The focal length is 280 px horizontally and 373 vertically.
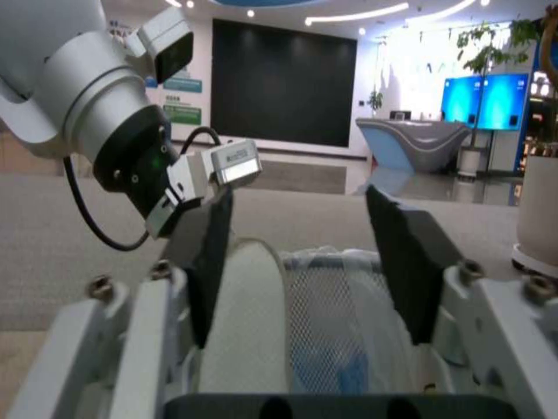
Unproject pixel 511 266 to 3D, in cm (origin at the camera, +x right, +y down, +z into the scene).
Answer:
(118.8, 21.8, 139.4)

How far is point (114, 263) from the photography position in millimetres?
1204

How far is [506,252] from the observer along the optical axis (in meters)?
1.551

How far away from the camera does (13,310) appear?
922 mm

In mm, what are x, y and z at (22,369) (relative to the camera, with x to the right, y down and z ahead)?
(-645, 302, 693)

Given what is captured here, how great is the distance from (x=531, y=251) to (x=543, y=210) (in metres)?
0.165

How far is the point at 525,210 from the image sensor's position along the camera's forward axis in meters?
1.354

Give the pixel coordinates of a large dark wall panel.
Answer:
(282, 81)

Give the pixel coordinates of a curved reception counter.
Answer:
(413, 131)

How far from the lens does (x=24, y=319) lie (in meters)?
0.868

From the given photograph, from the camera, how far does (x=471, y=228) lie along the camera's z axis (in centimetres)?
191.1

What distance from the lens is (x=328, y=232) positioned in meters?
1.758

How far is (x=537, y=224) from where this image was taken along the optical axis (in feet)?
4.338
